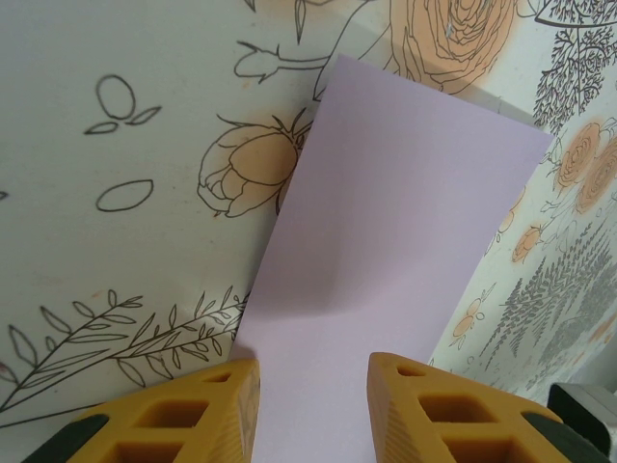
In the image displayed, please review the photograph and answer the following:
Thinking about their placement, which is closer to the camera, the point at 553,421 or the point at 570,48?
the point at 553,421

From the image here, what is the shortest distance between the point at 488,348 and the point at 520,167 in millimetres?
120

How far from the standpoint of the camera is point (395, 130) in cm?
8.0

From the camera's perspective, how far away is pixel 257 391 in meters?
0.094

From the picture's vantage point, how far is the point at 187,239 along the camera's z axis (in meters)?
0.066

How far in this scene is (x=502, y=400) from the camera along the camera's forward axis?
0.217 feet

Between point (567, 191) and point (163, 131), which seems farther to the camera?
point (567, 191)

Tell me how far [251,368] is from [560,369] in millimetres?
423

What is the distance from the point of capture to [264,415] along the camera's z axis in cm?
10.4

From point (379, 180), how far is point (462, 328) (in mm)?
108

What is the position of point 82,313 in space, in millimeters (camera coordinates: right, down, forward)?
(-36, 13, 61)

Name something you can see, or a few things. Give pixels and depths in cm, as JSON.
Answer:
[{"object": "flowered bench", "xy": [145, 194], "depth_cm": 5.8}]

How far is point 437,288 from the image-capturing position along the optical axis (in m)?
0.126

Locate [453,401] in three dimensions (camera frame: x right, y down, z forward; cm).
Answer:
(2.8, 3.2, 7.1)

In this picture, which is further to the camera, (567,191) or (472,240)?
(567,191)

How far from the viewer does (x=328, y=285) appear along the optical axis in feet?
0.304

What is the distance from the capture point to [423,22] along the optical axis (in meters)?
0.073
